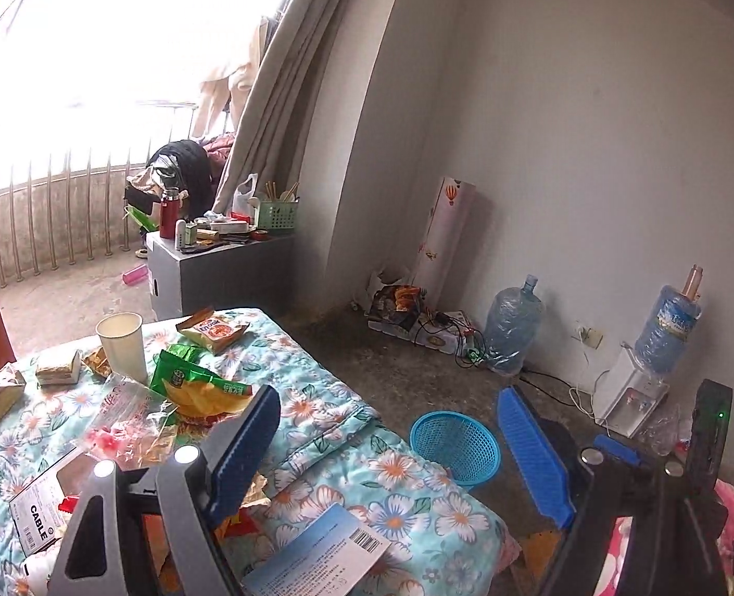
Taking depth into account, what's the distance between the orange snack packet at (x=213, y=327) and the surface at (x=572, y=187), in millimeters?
1592 millimetres
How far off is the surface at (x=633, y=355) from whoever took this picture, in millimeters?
1139 millimetres
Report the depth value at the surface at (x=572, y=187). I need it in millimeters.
1268 millimetres
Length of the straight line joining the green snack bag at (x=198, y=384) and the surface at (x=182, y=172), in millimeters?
1303 millimetres
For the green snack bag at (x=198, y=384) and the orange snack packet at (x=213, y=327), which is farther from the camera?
The orange snack packet
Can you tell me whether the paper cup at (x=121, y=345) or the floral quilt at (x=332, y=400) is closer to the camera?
The paper cup
